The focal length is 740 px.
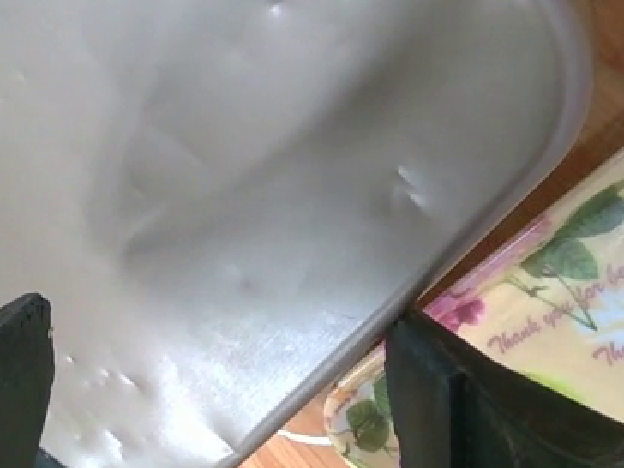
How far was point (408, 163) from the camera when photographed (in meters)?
0.117

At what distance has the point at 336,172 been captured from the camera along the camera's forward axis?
0.122 m

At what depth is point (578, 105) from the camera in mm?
106

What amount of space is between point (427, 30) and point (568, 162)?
0.081m

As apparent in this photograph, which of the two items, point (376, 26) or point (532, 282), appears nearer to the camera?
point (376, 26)

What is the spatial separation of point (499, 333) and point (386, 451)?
0.187ft

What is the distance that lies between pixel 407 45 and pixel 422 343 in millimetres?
46

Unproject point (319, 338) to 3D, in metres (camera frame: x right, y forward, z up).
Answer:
(0.001, 0.140, -0.020)

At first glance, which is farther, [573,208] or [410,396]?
[573,208]

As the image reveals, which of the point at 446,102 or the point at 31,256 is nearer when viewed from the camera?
the point at 446,102

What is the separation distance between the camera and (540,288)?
0.619ft

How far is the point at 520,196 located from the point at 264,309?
0.174ft

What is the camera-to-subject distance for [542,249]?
0.183m

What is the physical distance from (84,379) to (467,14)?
0.121 metres

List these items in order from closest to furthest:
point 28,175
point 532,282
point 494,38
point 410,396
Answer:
point 494,38 < point 410,396 < point 28,175 < point 532,282

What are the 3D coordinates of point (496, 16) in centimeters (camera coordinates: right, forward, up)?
(2.5, 10.1, 2.9)

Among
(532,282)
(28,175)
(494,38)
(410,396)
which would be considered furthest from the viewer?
(532,282)

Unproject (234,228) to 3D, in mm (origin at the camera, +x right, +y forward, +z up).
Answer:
(-15, 136, 1)

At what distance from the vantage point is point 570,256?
0.594 feet

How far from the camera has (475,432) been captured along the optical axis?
91 mm

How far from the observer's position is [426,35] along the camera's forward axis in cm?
10.5

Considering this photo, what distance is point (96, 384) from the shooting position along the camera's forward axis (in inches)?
6.71
